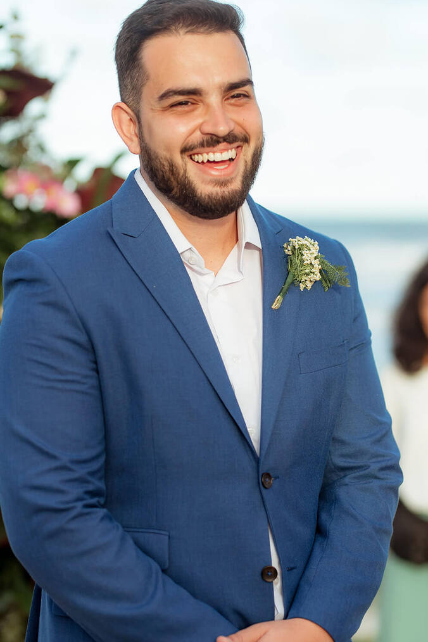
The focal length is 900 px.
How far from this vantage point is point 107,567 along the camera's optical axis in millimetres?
1502

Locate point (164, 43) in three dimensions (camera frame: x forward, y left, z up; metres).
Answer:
(1.73, 0.09, 0.52)

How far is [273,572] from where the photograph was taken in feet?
5.47

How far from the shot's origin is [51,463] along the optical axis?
5.02 feet

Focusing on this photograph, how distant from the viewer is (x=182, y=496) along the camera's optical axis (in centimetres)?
163

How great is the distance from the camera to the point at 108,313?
1.63 metres

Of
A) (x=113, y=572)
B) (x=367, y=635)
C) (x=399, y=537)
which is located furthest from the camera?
(x=367, y=635)

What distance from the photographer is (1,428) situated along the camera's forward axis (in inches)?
61.8

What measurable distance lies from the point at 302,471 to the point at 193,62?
0.81 m

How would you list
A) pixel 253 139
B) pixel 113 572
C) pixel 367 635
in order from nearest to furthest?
pixel 113 572
pixel 253 139
pixel 367 635

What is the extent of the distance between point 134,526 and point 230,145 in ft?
2.41

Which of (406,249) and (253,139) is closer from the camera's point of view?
(253,139)

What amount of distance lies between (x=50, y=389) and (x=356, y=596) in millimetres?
697

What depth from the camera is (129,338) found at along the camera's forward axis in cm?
163

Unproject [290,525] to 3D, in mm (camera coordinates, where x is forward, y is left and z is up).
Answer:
(1714, -147, -392)

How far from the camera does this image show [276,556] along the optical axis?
171cm

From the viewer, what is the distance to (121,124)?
185 centimetres

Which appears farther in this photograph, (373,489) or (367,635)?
(367,635)

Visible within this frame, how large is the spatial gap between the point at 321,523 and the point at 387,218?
75.7ft

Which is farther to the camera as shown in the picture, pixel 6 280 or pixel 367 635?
pixel 367 635

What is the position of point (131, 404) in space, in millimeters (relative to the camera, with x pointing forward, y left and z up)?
(1632, 149, -152)

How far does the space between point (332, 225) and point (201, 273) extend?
2248 centimetres

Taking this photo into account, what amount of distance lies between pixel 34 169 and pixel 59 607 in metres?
1.52
